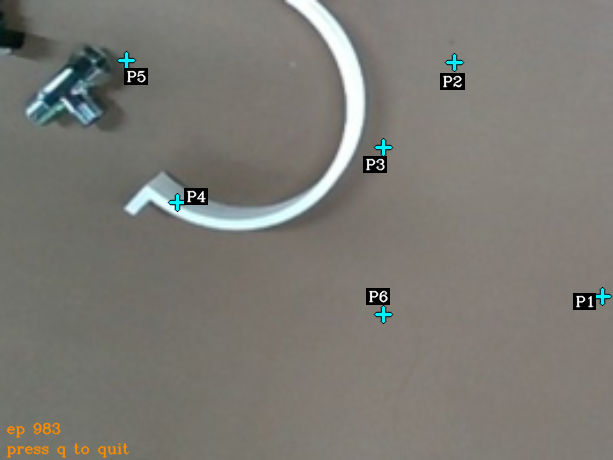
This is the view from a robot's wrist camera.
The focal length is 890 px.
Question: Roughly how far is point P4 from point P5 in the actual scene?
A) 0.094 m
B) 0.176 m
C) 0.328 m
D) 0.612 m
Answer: A

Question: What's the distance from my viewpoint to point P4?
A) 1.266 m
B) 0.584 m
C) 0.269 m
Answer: B

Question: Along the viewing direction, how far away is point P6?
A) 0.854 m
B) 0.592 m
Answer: B

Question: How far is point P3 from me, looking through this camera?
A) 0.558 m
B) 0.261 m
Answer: A

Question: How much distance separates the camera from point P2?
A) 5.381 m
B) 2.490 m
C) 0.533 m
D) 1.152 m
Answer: C

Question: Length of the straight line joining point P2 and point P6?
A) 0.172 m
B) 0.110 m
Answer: A

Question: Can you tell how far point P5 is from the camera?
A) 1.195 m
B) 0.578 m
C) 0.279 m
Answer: B

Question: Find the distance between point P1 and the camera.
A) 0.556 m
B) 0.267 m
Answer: A

